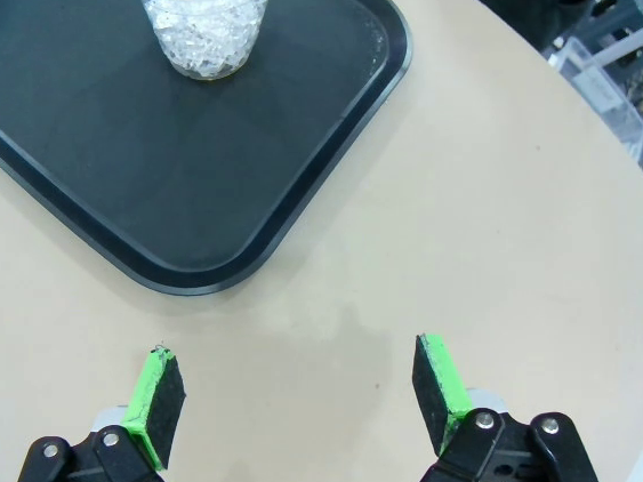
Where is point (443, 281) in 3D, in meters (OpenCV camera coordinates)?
(0.081, 0.026, 0.267)

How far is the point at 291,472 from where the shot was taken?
227mm

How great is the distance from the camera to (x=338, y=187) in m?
0.268

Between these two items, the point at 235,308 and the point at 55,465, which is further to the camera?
the point at 235,308

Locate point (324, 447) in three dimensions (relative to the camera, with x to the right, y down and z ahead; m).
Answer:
(0.003, 0.127, 0.234)

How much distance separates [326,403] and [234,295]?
0.087 metres

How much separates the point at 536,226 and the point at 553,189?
0.041 meters

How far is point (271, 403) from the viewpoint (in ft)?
0.768

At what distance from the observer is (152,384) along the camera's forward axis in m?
0.107

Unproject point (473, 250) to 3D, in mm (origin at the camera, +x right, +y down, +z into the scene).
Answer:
(106, 6, 275)

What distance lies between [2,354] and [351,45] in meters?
0.330

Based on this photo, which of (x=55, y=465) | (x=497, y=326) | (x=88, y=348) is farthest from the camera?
(x=497, y=326)

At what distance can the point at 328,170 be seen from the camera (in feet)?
0.845

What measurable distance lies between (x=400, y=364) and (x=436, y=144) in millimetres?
156

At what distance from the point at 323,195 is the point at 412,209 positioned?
0.061 meters

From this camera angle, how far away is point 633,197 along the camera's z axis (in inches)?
12.58

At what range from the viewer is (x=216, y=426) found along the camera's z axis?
22.6cm

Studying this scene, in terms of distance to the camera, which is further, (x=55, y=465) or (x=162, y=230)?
(x=162, y=230)

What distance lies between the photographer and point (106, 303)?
0.229 metres

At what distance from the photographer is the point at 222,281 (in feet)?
0.766

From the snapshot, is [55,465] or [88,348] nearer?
[55,465]

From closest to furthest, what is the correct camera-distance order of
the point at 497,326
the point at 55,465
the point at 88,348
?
1. the point at 55,465
2. the point at 88,348
3. the point at 497,326

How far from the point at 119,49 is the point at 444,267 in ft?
0.917
